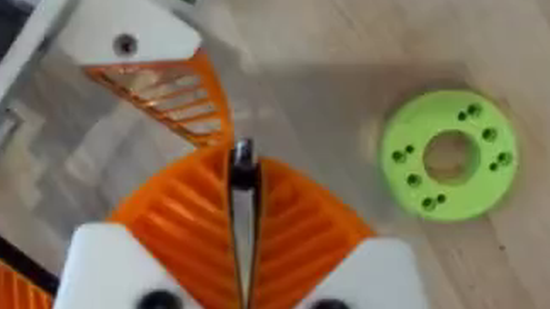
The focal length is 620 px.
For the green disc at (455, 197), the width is 8.7 cm.
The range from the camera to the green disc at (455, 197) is 41.3 cm.
